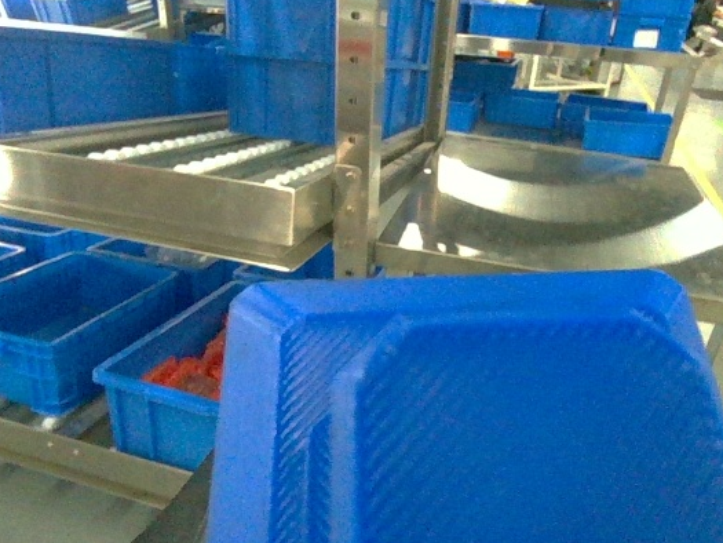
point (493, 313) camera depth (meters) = 0.065
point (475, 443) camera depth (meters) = 0.062
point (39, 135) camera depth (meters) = 0.871
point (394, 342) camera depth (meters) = 0.062
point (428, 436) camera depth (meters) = 0.061
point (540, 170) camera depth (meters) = 1.170
